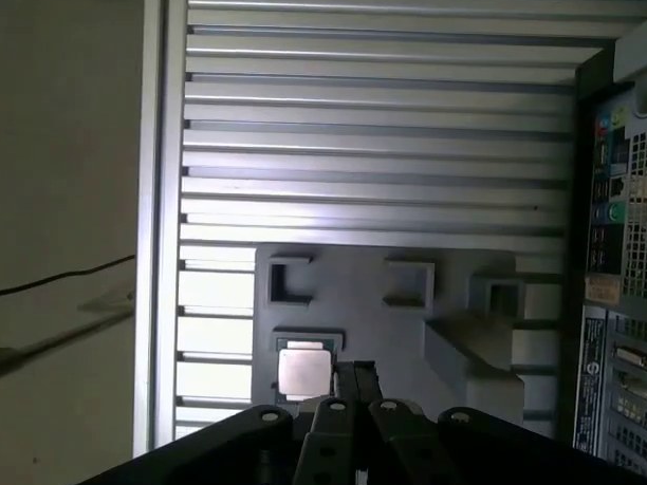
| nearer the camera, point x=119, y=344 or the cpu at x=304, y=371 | cpu at x=304, y=371 |
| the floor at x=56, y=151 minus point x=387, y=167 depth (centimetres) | 84 |
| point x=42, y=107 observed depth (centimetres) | 119 |
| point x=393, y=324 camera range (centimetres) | 35 |
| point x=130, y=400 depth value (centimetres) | 120 |
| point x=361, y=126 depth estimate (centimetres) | 35 |
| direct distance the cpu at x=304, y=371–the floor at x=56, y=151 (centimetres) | 120 |
